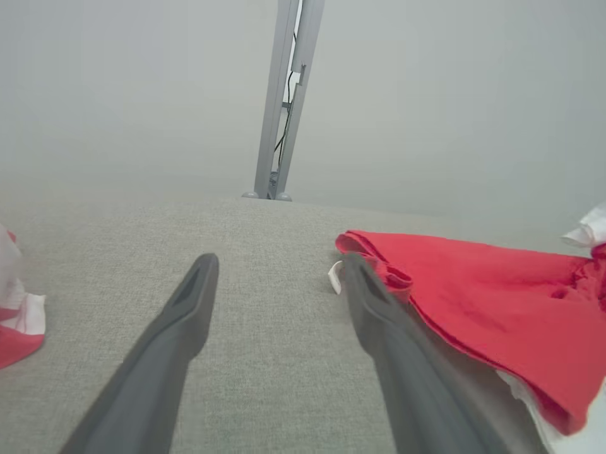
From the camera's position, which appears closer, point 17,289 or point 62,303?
point 17,289

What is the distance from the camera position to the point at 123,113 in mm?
530

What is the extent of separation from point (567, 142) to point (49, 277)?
3.132 feet

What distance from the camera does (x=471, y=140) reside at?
68.3cm

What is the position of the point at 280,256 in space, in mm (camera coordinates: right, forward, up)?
(-20, 278, -27)

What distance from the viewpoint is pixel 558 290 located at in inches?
11.05

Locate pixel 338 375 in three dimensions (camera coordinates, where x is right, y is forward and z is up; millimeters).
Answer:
(21, 190, -90)

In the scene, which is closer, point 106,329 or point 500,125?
point 106,329

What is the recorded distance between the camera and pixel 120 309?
0.193 meters

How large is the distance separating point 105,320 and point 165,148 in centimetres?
47.0

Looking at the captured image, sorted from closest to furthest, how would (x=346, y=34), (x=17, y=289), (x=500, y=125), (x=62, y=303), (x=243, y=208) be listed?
1. (x=17, y=289)
2. (x=62, y=303)
3. (x=243, y=208)
4. (x=346, y=34)
5. (x=500, y=125)

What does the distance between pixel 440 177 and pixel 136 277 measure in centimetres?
68.1

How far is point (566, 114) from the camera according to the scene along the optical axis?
2.214ft

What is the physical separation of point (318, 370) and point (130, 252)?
0.169 meters

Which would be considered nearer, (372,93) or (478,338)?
(478,338)

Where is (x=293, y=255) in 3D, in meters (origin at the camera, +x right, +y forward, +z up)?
(-0.009, 0.284, -0.027)

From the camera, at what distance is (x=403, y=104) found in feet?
2.028

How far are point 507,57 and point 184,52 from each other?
598mm

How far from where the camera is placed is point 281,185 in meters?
0.681

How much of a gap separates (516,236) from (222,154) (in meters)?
0.515

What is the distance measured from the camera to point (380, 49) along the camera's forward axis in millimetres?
558

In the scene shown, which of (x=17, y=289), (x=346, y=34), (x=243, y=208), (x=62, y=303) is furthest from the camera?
(x=346, y=34)

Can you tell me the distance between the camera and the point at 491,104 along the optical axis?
2.109ft
